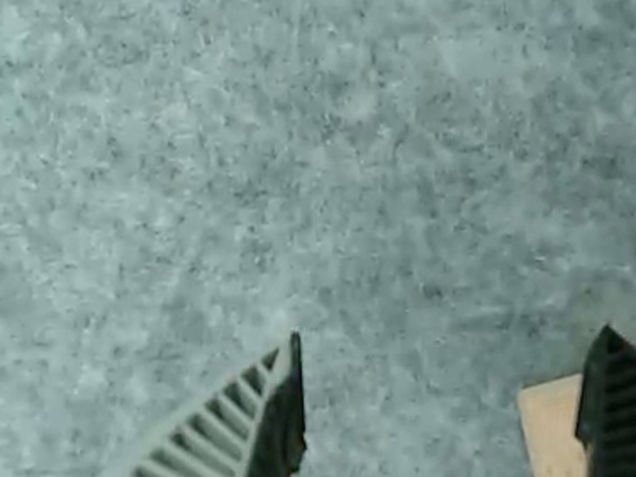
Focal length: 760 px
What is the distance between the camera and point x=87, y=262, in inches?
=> 6.2 in.
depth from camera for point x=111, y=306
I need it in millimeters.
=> 159 mm.
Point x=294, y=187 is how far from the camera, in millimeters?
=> 157 mm.
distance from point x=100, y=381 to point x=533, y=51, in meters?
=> 0.112 m.
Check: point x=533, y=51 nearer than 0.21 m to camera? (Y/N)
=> Y.
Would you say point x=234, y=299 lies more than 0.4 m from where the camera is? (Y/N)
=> N.
